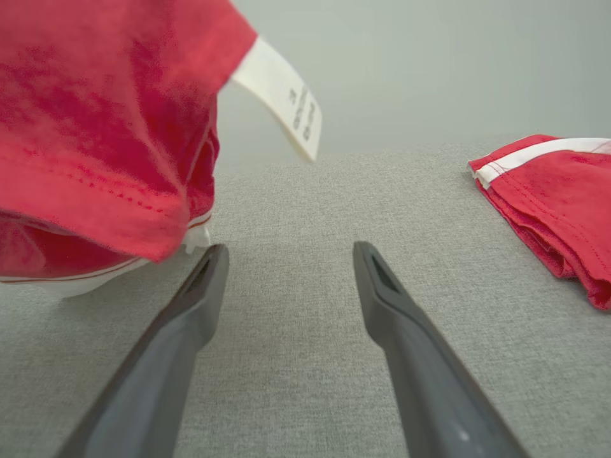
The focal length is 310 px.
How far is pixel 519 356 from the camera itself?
17.3 cm

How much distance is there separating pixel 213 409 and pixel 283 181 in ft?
0.808

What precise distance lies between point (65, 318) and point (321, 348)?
187 mm

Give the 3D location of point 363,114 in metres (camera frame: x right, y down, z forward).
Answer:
(0.120, -0.240, 0.669)

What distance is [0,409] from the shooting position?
0.546 feet

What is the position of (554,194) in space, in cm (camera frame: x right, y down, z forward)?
(18.9, -2.6, 25.1)

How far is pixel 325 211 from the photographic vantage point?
0.957ft

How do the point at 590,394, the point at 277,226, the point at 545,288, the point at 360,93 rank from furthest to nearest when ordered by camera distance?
the point at 360,93 → the point at 277,226 → the point at 545,288 → the point at 590,394

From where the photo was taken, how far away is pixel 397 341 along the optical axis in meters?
0.075

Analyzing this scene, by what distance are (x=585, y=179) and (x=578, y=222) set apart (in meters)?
0.047

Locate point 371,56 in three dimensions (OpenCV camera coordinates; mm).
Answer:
(125, -329, 606)

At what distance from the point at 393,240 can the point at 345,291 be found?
65 millimetres

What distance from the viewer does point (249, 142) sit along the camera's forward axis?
0.699 m

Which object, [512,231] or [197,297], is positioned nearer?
[197,297]

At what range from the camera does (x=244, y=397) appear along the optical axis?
0.166m

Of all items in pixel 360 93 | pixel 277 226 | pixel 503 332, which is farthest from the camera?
pixel 360 93

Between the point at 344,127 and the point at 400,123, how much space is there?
0.385 feet

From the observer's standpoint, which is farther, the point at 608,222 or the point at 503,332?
the point at 608,222

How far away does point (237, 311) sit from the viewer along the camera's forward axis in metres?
0.209

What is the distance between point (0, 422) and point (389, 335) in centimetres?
23.0

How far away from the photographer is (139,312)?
21.4cm

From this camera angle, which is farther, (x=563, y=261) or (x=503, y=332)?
(x=563, y=261)

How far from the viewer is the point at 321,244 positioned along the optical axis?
255mm
